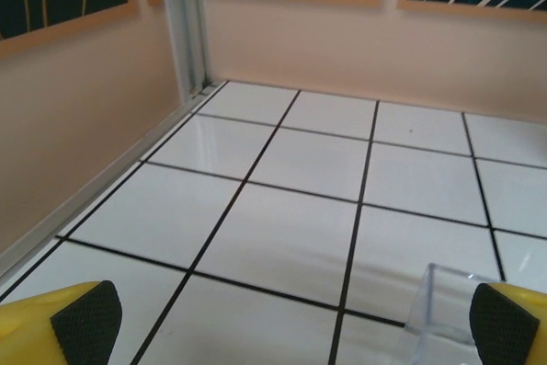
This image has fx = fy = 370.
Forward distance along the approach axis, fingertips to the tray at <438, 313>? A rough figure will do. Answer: 0.09 m forward.
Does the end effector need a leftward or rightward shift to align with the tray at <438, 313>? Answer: Right, judging by the image.
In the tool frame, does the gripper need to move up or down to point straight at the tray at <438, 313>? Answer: You'd move down.
